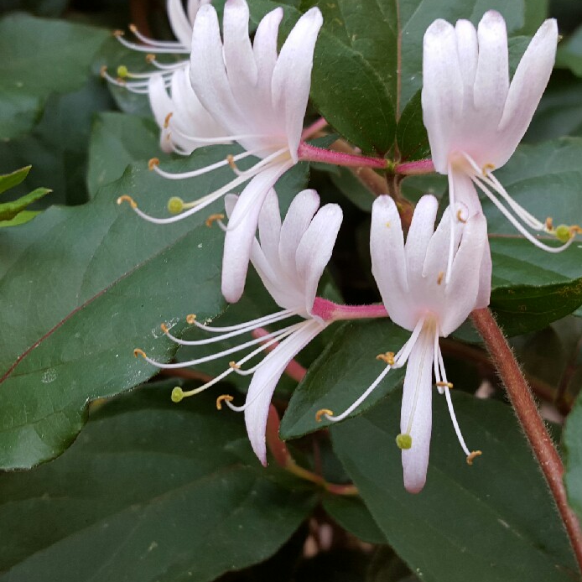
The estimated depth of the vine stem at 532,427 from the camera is 12.1 cm.
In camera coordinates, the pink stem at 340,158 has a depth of 12.7 cm.
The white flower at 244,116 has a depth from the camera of 11.9 cm.
